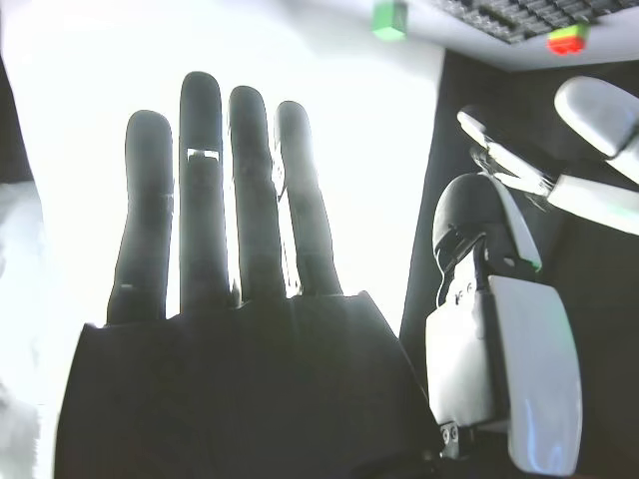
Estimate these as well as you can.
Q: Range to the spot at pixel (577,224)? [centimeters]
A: Looks like 60.9cm.
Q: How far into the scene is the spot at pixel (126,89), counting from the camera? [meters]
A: 0.347m, roughly.
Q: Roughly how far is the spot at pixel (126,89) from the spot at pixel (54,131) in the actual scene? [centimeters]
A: I'd say 8.4cm.
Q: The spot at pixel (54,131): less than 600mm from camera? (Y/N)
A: Y
